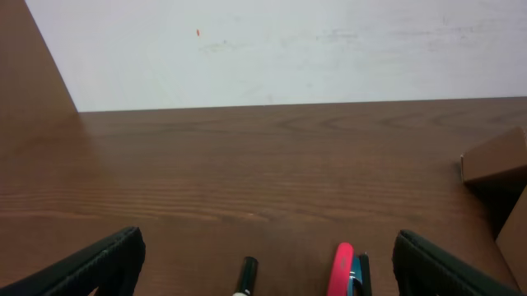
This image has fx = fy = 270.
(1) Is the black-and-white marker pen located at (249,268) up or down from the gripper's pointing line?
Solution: Down.
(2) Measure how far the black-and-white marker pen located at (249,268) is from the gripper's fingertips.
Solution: 7.1 inches.
